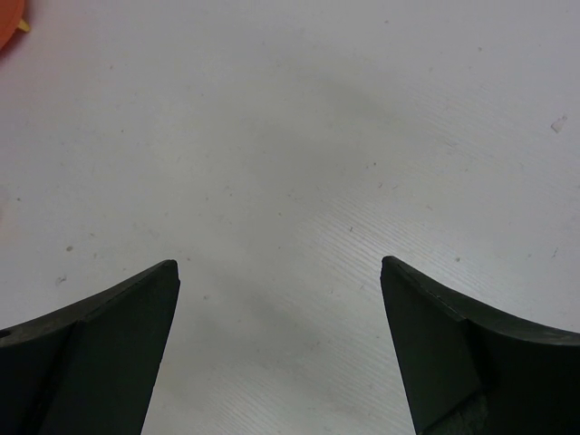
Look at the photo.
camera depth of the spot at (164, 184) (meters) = 0.312
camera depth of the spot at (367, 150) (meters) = 0.305
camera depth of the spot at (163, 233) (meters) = 0.304
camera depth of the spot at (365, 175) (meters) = 0.301
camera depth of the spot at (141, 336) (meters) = 0.112
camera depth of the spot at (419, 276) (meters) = 0.116
